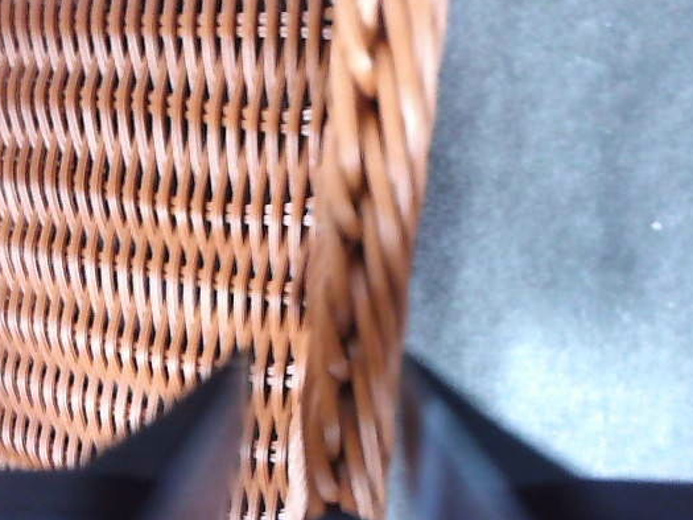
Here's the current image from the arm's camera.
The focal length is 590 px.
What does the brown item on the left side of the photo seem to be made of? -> It seems to be made of woven wicker or a similar rattan-like material.
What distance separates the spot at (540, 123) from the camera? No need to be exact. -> 14 centimeters
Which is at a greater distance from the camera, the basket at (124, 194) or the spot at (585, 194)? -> the basket
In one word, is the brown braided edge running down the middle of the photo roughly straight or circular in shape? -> Straight
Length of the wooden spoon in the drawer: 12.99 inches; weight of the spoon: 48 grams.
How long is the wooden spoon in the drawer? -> The wooden spoon in the drawer is 12.99 inches long.
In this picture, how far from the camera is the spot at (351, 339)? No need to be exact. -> 10 centimeters
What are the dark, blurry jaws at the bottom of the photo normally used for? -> Gripping and picking up objects
